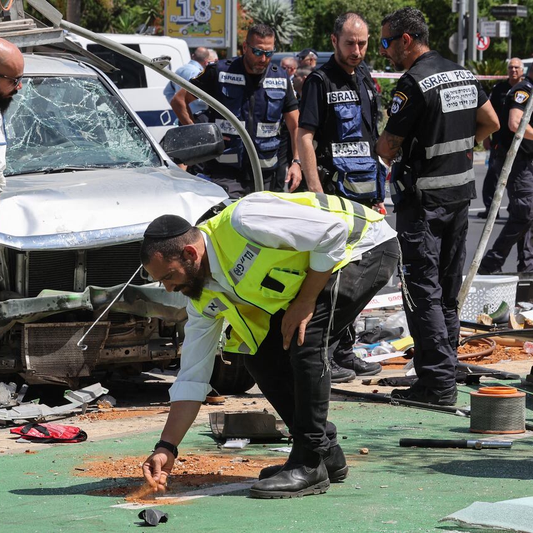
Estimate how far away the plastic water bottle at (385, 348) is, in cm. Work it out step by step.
Endpoints: (371, 354), (397, 350)
Physical size ~ 18.8 cm
Size in pixels = sqrt((397 - 371)**2 + (354 - 350)**2) = 26 px
Focal length ~ 2340 px
Distance from the camera = focal length * physical size / size in pixels = 2340 * 18.8 / 26 = 1692.0 cm
